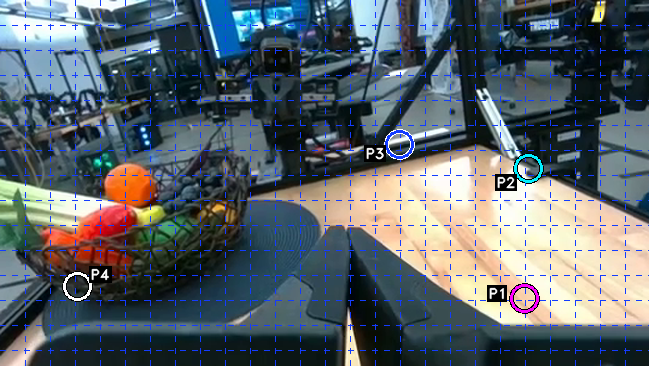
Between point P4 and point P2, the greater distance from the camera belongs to point P2.
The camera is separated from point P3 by 80 cm.
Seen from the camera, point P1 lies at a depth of 35 cm.
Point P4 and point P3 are 61 cm apart.
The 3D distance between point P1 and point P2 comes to 33 cm.
